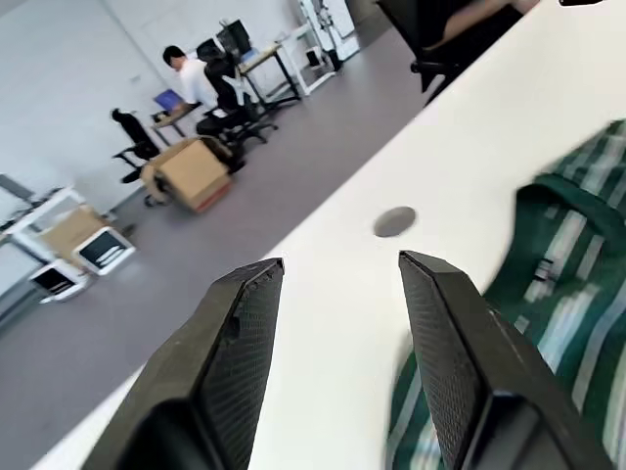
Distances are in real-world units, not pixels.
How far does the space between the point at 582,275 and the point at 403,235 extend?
0.175 meters

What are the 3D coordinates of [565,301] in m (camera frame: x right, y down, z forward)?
(0.183, 0.038, 0.222)

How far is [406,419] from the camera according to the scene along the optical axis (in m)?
0.223

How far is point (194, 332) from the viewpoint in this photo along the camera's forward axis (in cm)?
6.1

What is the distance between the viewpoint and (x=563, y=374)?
0.626ft

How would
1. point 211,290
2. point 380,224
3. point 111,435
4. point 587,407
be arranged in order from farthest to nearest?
point 380,224 → point 587,407 → point 211,290 → point 111,435

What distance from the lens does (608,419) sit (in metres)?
0.166

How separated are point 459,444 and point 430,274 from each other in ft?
0.120

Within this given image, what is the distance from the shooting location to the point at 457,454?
0.061m

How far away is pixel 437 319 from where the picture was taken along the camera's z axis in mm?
70

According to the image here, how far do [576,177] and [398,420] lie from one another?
0.284m

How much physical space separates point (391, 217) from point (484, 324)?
1.161ft

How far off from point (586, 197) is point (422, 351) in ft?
0.959

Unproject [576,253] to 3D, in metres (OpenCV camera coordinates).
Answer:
(0.212, 0.002, 0.247)

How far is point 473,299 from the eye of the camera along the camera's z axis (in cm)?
6.6

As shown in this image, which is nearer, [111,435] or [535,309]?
[111,435]

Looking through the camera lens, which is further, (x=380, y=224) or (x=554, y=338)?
(x=380, y=224)

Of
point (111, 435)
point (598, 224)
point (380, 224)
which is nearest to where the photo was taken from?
point (111, 435)

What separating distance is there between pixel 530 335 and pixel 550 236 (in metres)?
0.103

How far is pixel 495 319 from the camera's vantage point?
0.061 m

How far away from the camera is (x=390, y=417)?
0.231 metres

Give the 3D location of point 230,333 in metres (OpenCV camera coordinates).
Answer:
(-0.019, 0.017, 0.063)

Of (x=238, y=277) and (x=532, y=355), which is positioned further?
(x=238, y=277)
